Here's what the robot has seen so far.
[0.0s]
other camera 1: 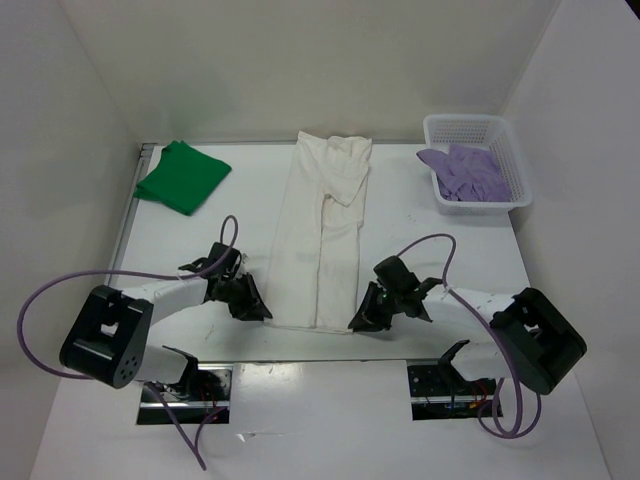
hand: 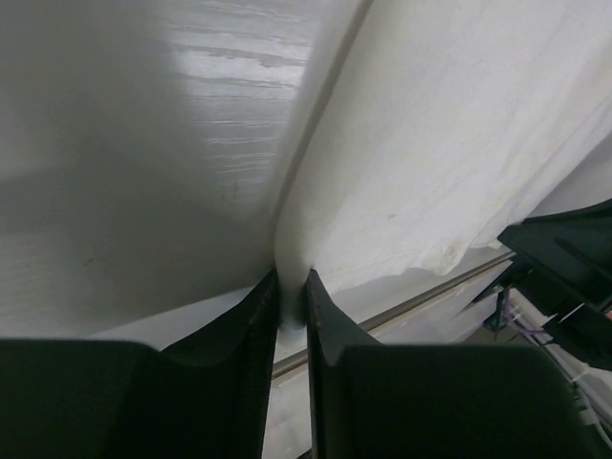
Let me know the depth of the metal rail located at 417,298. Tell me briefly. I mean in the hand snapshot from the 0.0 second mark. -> Looks like 31.2 centimeters.
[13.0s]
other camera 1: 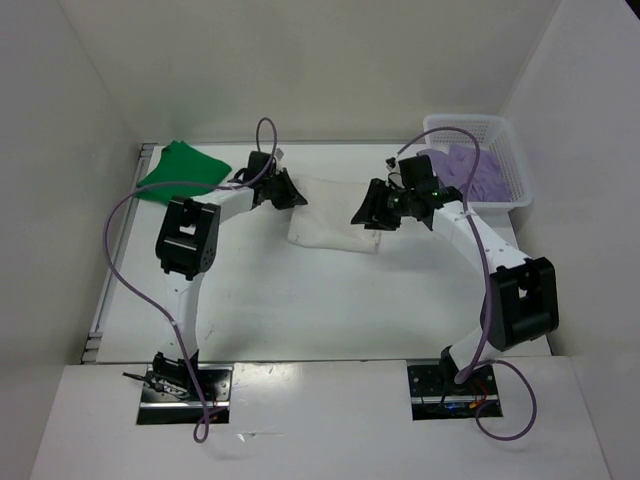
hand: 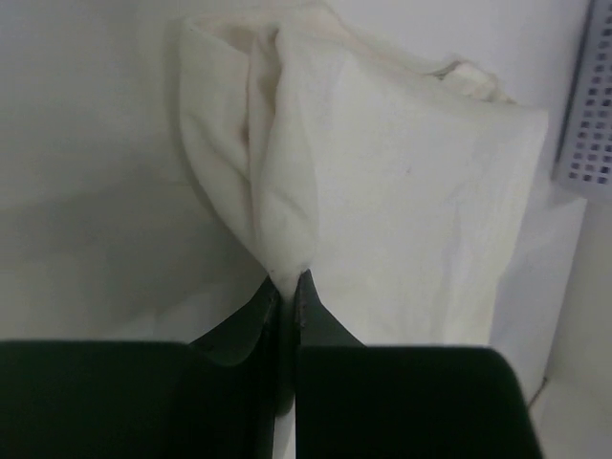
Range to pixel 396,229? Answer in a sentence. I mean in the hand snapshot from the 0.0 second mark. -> The depth is 17.1 centimeters.
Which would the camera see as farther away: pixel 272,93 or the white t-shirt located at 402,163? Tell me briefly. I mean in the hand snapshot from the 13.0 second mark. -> Probably the white t-shirt located at 402,163.
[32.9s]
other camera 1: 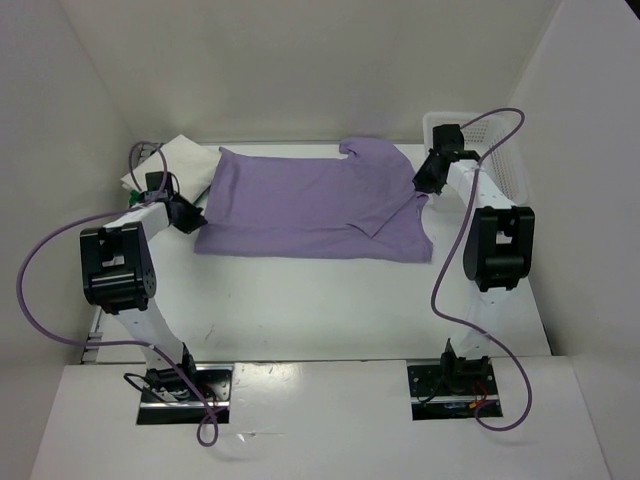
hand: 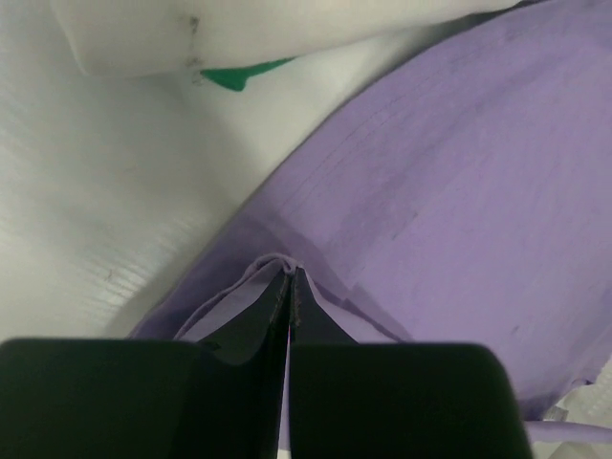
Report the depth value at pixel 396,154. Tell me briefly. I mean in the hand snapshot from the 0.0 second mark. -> Somewhere near 12.6 centimeters.
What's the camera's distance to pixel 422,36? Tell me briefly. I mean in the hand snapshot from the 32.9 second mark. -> Estimated at 16.3 centimeters.
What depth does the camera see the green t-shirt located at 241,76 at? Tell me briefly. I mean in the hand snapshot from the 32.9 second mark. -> About 12.5 centimeters.
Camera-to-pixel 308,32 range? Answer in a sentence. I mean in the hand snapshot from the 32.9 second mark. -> Pixel 308,32 sits about 10.5 centimeters away.
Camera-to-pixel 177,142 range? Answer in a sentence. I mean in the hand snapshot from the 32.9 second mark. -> I'd say 13.4 centimeters.
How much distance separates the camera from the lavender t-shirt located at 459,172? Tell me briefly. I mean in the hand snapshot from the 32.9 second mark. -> Around 21.6 centimeters.
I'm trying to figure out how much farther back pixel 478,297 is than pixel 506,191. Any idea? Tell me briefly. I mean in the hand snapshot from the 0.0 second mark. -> Roughly 24.9 centimeters.
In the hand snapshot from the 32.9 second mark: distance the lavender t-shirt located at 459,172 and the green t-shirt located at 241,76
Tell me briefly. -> Approximately 14.4 centimeters.
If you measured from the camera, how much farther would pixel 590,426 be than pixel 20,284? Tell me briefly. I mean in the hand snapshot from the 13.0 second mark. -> 57.0 centimeters farther.
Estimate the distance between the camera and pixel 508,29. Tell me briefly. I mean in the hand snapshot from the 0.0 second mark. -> Around 11.1 centimeters.
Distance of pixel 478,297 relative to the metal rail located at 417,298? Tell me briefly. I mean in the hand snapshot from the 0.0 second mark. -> Estimated: 20.1 centimeters.
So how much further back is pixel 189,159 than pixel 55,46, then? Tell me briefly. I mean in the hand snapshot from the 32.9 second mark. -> Roughly 3.3 centimeters farther from the camera.
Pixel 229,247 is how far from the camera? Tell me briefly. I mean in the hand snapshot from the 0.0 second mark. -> Close to 11.6 centimeters.
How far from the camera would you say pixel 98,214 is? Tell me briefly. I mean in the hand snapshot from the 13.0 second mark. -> 11.6 centimeters from the camera.
